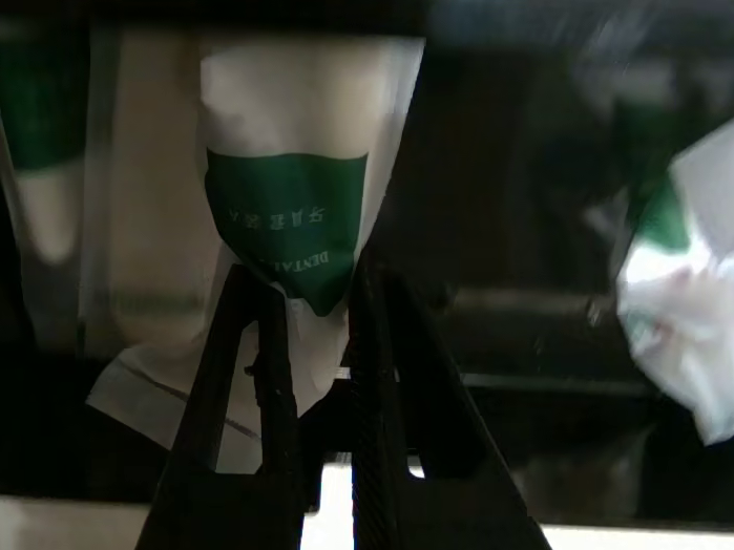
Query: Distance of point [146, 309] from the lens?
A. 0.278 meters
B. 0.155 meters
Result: B
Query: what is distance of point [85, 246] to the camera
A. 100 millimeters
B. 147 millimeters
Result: B
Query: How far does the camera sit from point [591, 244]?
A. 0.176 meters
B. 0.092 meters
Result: A
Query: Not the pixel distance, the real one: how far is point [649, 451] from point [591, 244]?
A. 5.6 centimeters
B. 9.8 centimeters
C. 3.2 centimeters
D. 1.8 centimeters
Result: A
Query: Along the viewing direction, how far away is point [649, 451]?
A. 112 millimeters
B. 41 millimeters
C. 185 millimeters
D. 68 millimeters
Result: C
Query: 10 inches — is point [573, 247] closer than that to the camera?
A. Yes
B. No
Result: A
